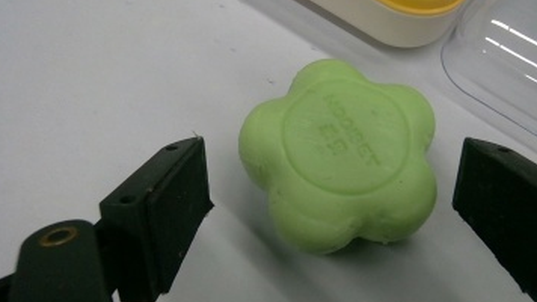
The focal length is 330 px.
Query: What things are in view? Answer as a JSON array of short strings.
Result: ["green flower-shaped object", "black gripper jaws", "clear plastic item", "cream and yellow item", "white surface"]
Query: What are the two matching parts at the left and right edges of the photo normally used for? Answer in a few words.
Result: gripping and holding objects
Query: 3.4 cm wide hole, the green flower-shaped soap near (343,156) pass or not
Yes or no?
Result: no
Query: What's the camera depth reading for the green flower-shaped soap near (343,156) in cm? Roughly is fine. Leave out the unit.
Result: 10
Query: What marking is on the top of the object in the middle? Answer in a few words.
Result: lettering inside a circle
